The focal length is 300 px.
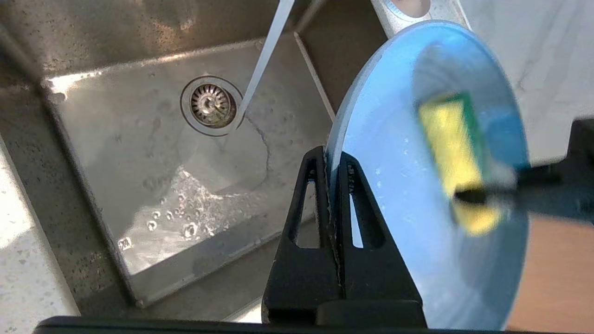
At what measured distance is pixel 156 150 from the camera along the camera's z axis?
1.579 ft

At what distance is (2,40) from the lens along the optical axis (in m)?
0.326

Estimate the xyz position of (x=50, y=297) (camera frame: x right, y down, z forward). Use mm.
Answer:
(-205, 104, 247)

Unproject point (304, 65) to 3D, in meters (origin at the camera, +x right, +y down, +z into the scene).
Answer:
(0.013, -0.221, 0.626)

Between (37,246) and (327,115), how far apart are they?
1.656 feet

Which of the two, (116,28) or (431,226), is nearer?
(431,226)

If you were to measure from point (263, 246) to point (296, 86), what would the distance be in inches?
12.71

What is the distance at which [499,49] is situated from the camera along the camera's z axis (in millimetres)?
496

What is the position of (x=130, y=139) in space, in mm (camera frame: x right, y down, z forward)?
(-261, -49, 466)

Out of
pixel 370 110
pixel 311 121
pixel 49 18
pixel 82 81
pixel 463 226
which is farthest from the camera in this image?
pixel 311 121

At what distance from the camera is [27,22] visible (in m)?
0.326

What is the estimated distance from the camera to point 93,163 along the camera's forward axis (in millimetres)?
437

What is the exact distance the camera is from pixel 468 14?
508 mm

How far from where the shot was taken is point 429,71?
0.591 ft

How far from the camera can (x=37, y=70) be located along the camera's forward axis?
1.277 ft

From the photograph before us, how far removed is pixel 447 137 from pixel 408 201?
0.049 m

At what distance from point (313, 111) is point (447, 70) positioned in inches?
17.43

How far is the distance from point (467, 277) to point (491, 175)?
0.238 ft

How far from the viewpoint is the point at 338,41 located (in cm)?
54.1

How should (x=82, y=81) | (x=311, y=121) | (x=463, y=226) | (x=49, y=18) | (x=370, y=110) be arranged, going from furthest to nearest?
(x=311, y=121), (x=82, y=81), (x=49, y=18), (x=463, y=226), (x=370, y=110)

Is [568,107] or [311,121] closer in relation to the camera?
[568,107]

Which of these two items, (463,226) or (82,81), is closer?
(463,226)

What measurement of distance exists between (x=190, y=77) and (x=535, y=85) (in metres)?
0.569
